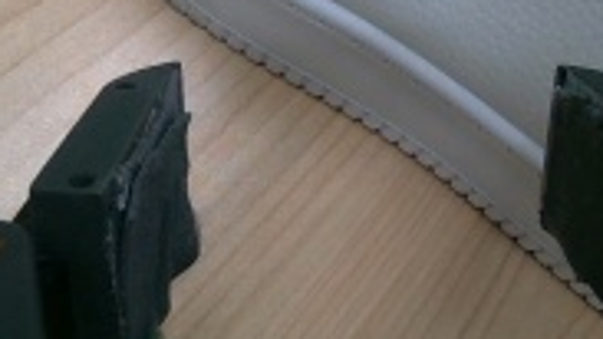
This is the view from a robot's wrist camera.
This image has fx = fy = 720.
Q: Is it point (268, 235) or point (446, 34) that's closer to the camera?
A: Point (446, 34).
Q: Which is closer to the camera if you compare point (377, 176) and point (433, 70)?
A: Point (433, 70).
Q: Which object, point (462, 189) or point (113, 228), has more distance to the camera?
A: Point (462, 189).
Q: Range to point (304, 268)? Measure in cm.
A: 15.4 centimeters.
Q: How far are point (268, 235) and point (304, 268) from each other? Measure in cm.
A: 1.0 centimeters.
Q: If I drew a straight line from point (433, 70) to point (462, 189), how long would it be? Measure in cm.
A: 4.0 centimeters.
Q: What's the distance between point (113, 228) and point (446, 34)? Measure in cm.
A: 7.6 centimeters.
